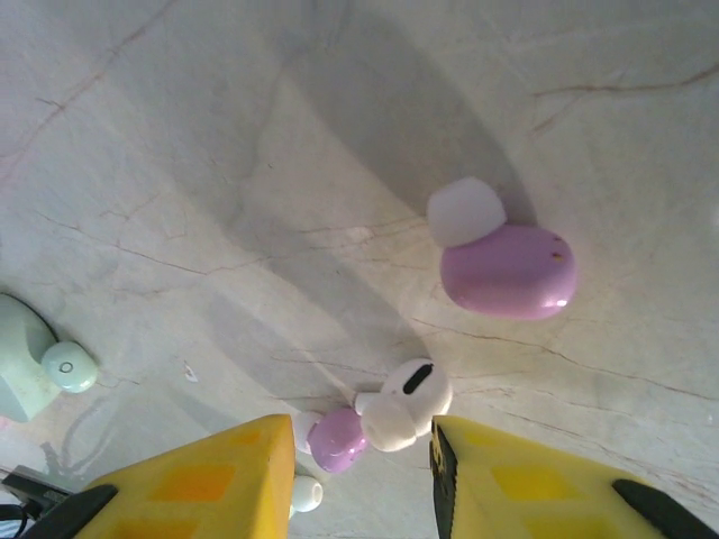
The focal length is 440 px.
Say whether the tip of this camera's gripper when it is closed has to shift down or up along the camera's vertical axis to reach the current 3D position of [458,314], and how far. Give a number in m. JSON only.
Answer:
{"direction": "up", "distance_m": 0.026}

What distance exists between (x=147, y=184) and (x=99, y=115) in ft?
0.059

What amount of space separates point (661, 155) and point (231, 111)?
0.073 metres

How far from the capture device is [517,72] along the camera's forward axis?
0.063m

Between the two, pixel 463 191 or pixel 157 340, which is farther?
pixel 157 340

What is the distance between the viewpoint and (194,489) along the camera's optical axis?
71mm

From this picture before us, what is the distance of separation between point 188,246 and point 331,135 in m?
0.055

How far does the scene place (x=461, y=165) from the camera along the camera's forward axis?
74 millimetres

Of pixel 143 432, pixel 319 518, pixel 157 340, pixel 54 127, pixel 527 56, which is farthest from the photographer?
pixel 143 432

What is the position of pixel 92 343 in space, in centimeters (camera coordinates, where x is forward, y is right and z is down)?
(17.2, -10.3, 2.8)

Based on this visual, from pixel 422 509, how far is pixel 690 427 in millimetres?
90

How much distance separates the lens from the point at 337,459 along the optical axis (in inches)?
4.88

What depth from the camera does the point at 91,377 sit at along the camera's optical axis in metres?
0.177

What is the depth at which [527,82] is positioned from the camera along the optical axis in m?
0.063

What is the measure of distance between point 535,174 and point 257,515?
0.067m

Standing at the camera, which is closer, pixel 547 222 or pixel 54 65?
pixel 547 222

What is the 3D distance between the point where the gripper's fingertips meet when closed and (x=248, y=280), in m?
0.048

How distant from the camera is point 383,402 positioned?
0.331 ft

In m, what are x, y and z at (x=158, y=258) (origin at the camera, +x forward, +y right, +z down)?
(0.122, -0.054, -0.003)

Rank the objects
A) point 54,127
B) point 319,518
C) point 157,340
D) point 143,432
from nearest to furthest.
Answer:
point 54,127 → point 157,340 → point 319,518 → point 143,432

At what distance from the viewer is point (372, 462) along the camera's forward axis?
0.144 meters

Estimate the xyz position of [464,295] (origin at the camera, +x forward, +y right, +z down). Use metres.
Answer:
(0.073, 0.018, 0.004)

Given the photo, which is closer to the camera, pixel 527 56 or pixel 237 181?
pixel 527 56

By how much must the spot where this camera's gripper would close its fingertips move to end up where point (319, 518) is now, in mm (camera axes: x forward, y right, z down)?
(96, -16, 71)

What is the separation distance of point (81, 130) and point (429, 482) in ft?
0.450

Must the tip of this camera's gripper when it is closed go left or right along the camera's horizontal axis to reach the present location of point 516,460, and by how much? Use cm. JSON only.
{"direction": "right", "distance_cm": 2.4}

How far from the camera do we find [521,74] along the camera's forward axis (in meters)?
0.063
